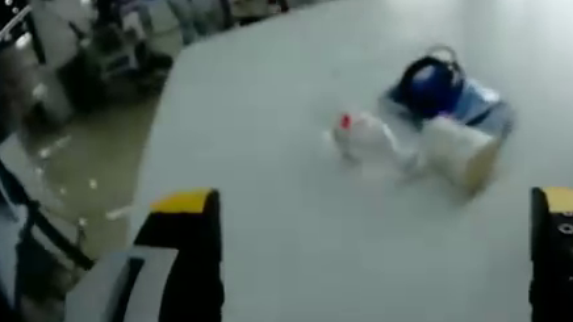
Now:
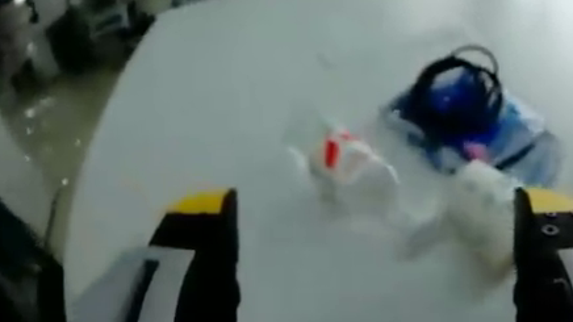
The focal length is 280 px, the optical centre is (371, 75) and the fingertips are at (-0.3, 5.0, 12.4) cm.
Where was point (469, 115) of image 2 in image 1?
[440, 94]
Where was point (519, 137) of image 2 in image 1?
[478, 106]
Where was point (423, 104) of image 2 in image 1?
[408, 90]
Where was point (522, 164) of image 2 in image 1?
[482, 124]
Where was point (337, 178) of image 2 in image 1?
[351, 139]
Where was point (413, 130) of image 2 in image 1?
[402, 110]
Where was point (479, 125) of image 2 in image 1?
[448, 101]
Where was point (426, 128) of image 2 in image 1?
[411, 107]
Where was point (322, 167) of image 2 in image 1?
[342, 131]
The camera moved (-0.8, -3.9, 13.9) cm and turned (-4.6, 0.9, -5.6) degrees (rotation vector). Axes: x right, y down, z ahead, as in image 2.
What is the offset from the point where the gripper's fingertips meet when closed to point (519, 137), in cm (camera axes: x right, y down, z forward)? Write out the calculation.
Same point in image 1: (478, 106)
Lens distortion: too large to triangulate
Depth by eye ≈ 26.1 cm
Right of the camera ≈ 15.6 cm
Down from the camera ≈ 6.5 cm
Offset = (right, down, depth) - fingertips = (15.6, 6.5, 26.1) - (-0.3, 5.0, 12.4) = (15.9, 1.5, 13.7) cm
If I closed now, would that point be between the fingertips? no
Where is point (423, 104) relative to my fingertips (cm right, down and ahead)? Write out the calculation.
Same point in image 1: (408, 90)
Lens distortion: small
With the camera's turn undone = (408, 90) rotated by (4.6, -0.9, 5.6) degrees = (403, 71)
Parallax in y = 71 - 104 = -33 px
Pixels from centre = 71 - 75 = -4 px
Depth = (focal length · move down - pixels from centre · move ahead) / parallax = (280 · (-3.9) - (-4) · 13.9) / (-33) = (-1092 - (-55.6)) / (-33) = -1036.4 / (-33) = 31.4 cm
Right of the camera = (x - centre x) · depth / focal length = (423 - 371) · 31.4 / 280 = 5.8 cm
Down from the camera = (y - centre y) · depth / focal length = (104 - 75) · 31.4 / 280 = 3.3 cm
Offset = (right, down, depth) - fingertips = (5.8, 3.3, 31.4) - (-0.3, 5.0, 12.4) = (6.1, -1.7, 19.0) cm
If I closed now, would that point be between the fingertips? no
